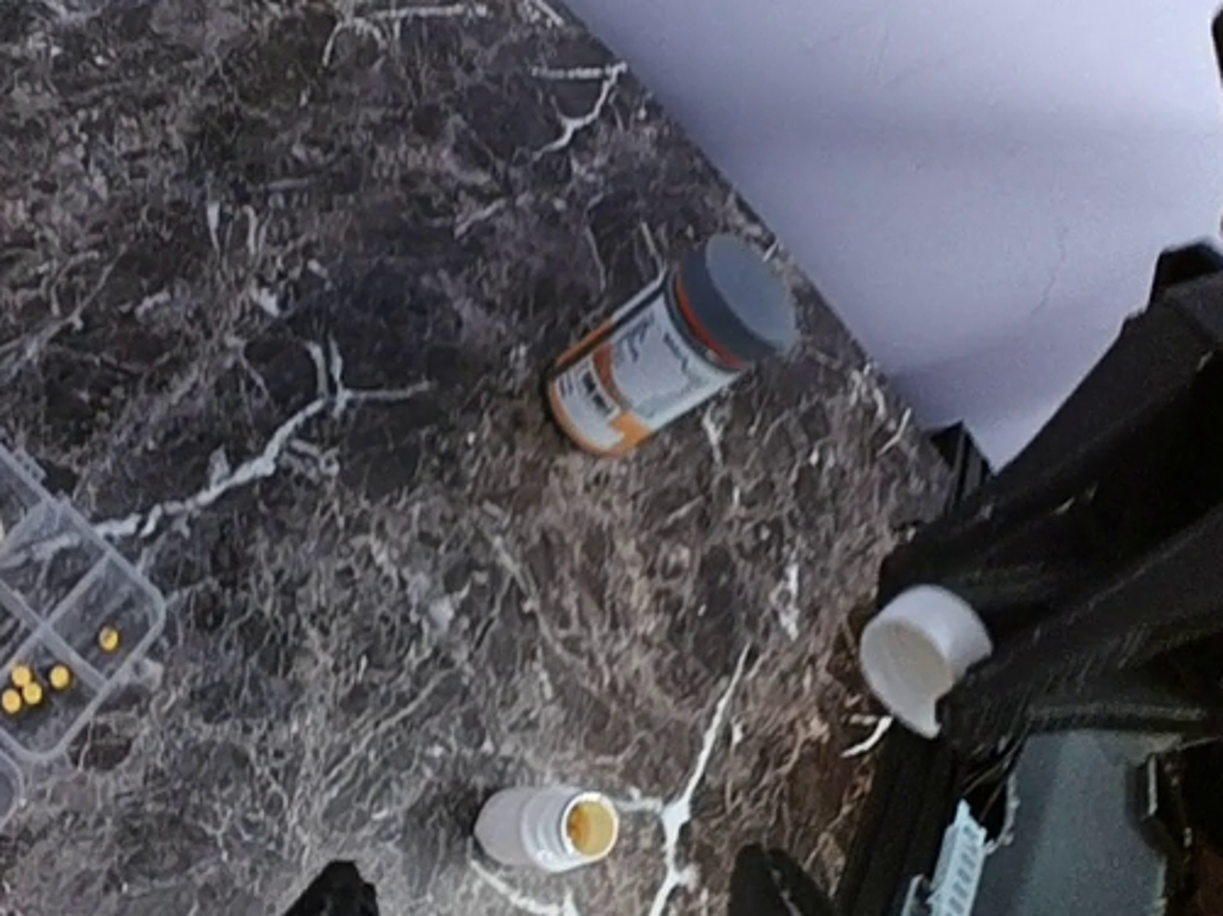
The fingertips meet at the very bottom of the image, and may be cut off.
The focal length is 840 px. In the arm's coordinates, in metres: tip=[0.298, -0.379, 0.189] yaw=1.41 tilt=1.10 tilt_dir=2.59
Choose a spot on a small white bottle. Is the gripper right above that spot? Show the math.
Small white bottle: at (557, 826)
Going straight down, the gripper lands at: (212, 885)
Error right in the image ≈ 0.093 m
Error up in the image ≈ 0.025 m
Image right, in the arm's axes = (cos(yaw), sin(yaw)) = (cos(1.41), sin(1.41)) = (0.160, 0.987)
Image up, in the arm's axes = (-sin(yaw), cos(yaw)) = (-0.987, 0.160)
Move = error right × image right + error up × image up = 0.093 × (0.160, 0.987) + 0.025 × (-0.987, 0.160) = (-0.010, 0.096) m
New position = tip + move = (0.298, -0.379) + (-0.010, 0.096) = (0.288, -0.283) m
Length of the move = √((-0.010)² + 0.096²) = 0.097 m
Lined up (within 0.02 m)? 0.097 ≥ 0.02, so no
